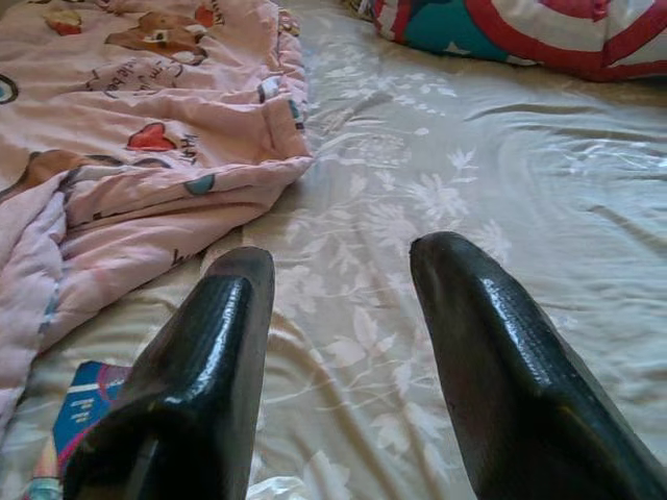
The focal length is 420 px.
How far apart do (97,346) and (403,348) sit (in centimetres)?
29.0

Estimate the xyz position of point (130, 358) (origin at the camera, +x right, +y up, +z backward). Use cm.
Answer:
(-18.4, -10.2, -38.2)

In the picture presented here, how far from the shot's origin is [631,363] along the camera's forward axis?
41.9cm

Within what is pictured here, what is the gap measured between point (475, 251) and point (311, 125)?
0.633 m

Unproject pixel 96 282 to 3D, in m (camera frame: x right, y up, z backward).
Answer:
(-0.226, -0.034, -0.401)

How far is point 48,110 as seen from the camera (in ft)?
1.994

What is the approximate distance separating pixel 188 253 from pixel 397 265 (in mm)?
239

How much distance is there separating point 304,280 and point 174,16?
2.370ft

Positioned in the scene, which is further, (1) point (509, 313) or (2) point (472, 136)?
(2) point (472, 136)

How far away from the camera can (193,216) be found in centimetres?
47.4

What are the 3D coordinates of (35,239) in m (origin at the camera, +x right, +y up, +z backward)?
(-0.281, 0.008, -0.397)

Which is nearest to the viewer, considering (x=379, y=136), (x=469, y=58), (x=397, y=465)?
(x=397, y=465)

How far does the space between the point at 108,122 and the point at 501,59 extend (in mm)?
770

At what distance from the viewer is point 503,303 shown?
2.64 inches

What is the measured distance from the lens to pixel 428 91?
80.0 centimetres

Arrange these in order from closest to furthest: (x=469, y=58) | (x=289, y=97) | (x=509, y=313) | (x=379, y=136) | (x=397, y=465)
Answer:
1. (x=509, y=313)
2. (x=397, y=465)
3. (x=289, y=97)
4. (x=379, y=136)
5. (x=469, y=58)

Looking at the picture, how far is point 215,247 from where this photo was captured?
1.590 ft

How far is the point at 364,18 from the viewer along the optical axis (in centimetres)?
101.3

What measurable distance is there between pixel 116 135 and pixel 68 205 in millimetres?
183

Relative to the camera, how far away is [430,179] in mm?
615

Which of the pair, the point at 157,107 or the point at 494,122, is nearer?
the point at 157,107

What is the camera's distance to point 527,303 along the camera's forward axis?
6.8 centimetres
